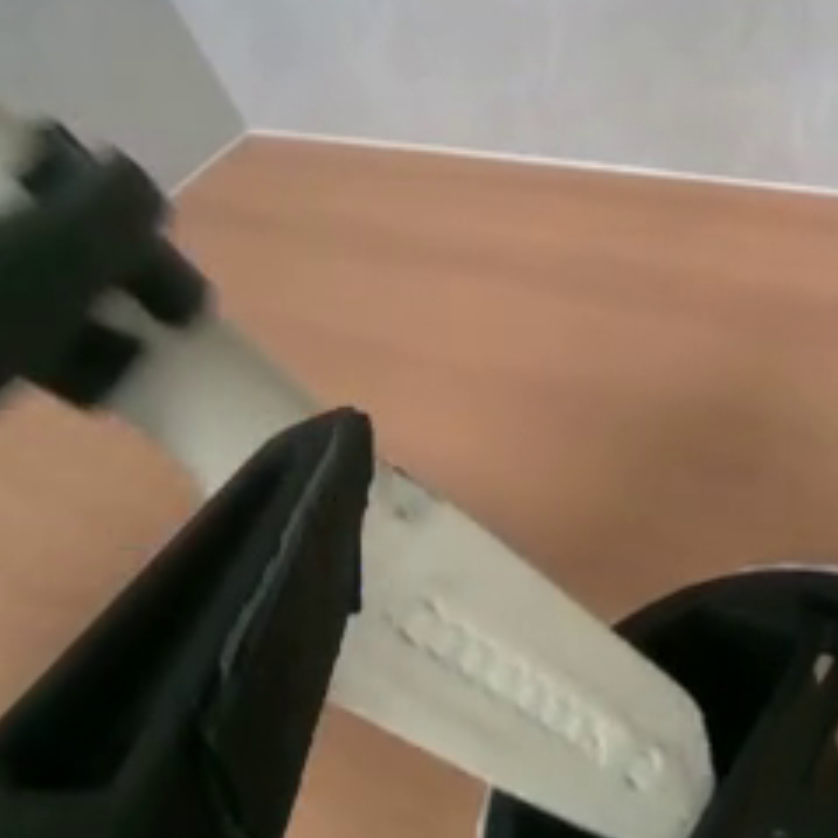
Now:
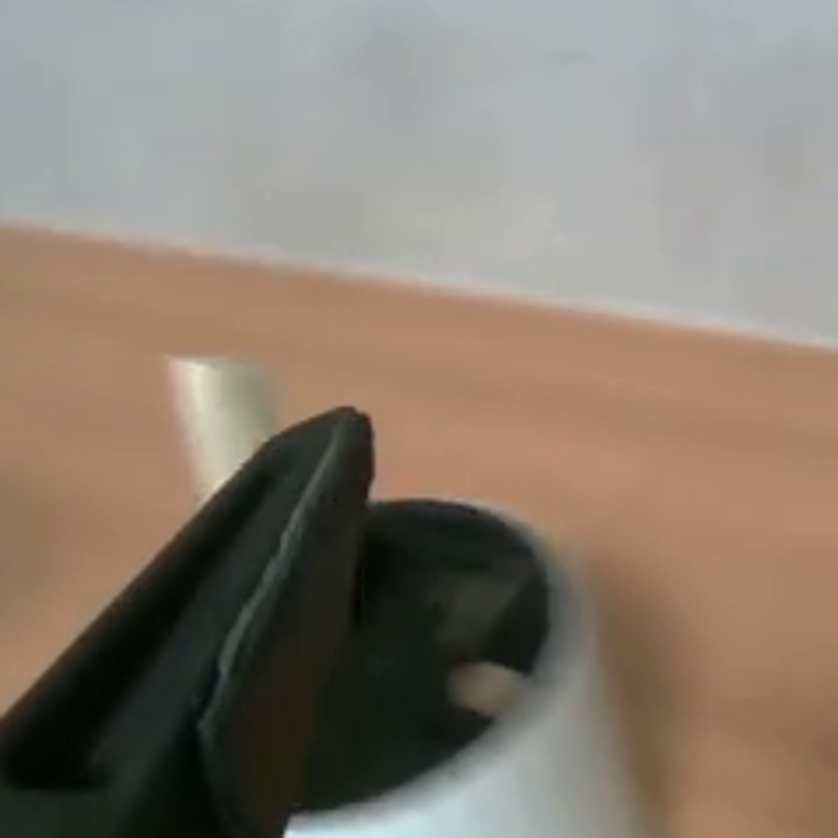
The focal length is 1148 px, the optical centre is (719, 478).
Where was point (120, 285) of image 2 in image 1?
[395, 199]
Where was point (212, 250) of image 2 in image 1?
[483, 153]
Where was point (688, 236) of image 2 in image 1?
out of view
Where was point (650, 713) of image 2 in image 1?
out of view
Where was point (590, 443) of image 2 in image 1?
out of view
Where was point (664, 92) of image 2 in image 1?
out of view
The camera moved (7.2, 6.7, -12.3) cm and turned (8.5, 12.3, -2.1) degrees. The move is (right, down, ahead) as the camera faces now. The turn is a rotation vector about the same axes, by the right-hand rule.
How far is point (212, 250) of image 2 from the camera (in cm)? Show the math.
In image 1: (483, 153)
Lens distortion: small
With the camera's turn undone = (483, 153) rotated by (-8.5, -12.3, 2.1) degrees = (232, 302)
Shift in y = 302 - 250 = 52 px
Pixels from centre = 302 - 478 = -176 px
Depth = (focal length · move down - pixels from centre · move ahead) / shift = (1148 · 6.7 - (-176) · (-12.3)) / 52 = (7691.6 - 2164.8) / 52 = 5526.8 / 52 = 106.3 cm
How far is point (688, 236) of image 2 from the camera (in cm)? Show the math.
In image 1: out of view, so can't triangulate
Depth ≈ 86.1 cm
